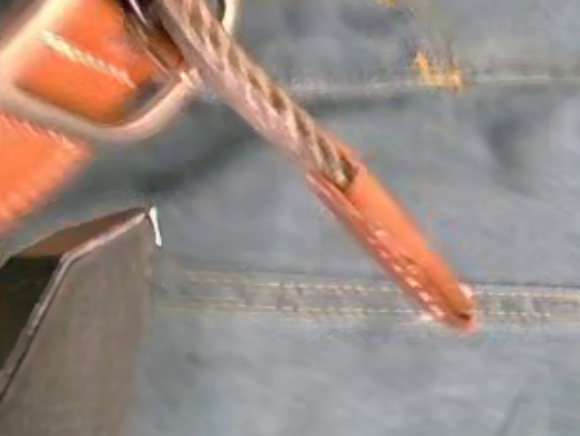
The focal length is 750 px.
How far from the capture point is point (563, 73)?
260mm

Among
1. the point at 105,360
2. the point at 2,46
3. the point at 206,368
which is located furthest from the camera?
the point at 206,368

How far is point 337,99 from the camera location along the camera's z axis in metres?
0.225

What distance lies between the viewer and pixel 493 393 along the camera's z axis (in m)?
0.235

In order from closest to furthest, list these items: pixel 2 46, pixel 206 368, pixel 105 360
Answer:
pixel 105 360 → pixel 2 46 → pixel 206 368

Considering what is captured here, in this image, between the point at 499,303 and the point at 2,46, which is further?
the point at 499,303

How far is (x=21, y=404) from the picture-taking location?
6.9cm

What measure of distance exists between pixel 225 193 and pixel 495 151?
0.310 feet

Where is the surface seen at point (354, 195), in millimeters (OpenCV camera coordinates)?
(11, -4, 124)

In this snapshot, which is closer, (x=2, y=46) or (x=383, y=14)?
(x=2, y=46)

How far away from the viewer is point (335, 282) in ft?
0.716

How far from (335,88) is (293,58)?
0.61 inches

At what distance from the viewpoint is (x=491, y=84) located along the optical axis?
0.247m

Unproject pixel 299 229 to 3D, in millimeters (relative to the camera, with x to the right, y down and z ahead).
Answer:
(3, 3, 214)

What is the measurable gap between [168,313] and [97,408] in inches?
4.47

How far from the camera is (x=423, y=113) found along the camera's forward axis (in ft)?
0.774

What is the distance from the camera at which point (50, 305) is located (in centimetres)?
7.5

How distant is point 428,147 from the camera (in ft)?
0.773

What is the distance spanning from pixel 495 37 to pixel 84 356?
208mm

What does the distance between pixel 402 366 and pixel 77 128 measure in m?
0.129

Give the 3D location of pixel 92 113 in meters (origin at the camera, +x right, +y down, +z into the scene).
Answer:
(-0.034, -0.018, 0.135)

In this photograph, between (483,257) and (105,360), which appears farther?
(483,257)
